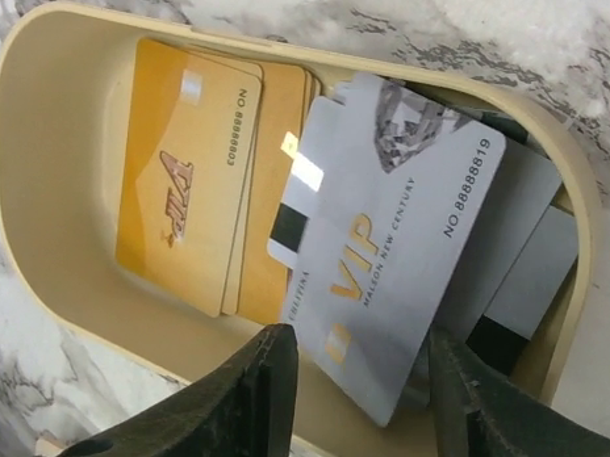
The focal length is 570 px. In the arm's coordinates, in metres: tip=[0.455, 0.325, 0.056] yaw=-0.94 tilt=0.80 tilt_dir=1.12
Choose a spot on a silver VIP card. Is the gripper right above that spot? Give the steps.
Silver VIP card: at (400, 234)
Spot straight below the gripper: (382, 322)
Gap right in the picture ≈ 0.005 m
Gap up in the picture ≈ 0.025 m
Picture right, in the arm's axes = (cos(yaw), sin(yaw)) = (cos(-0.94), sin(-0.94)) = (0.590, -0.808)
Picture up, in the arm's axes = (-sin(yaw), cos(yaw)) = (0.808, 0.590)
Move = gap right * picture right + gap up * picture up = 0.005 * (0.590, -0.808) + 0.025 * (0.808, 0.590) = (0.023, 0.011) m
Goal = tip + move = (0.455, 0.325) + (0.023, 0.011) = (0.478, 0.336) m
Distance to move = sqrt(0.023^2 + 0.011^2) = 0.025 m
Lined up (within 0.02 m)? 0.025 >= 0.02, so no
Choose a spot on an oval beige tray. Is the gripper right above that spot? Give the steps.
Oval beige tray: at (57, 206)
Spot straight below the gripper: (382, 322)
Gap right in the picture ≈ -0.128 m
Gap up in the picture ≈ 0.029 m
Picture right, in the arm's axes = (cos(yaw), sin(yaw)) = (cos(-0.94), sin(-0.94)) = (0.590, -0.808)
Picture up, in the arm's axes = (-sin(yaw), cos(yaw)) = (0.808, 0.590)
Move = gap right * picture right + gap up * picture up = -0.128 * (0.590, -0.808) + 0.029 * (0.808, 0.590) = (-0.052, 0.121) m
Goal = tip + move = (0.455, 0.325) + (-0.052, 0.121) = (0.403, 0.446) m
Distance to move = sqrt((-0.052)^2 + 0.121^2) = 0.132 m
Lined up (within 0.02 m)? 0.132 >= 0.02, so no
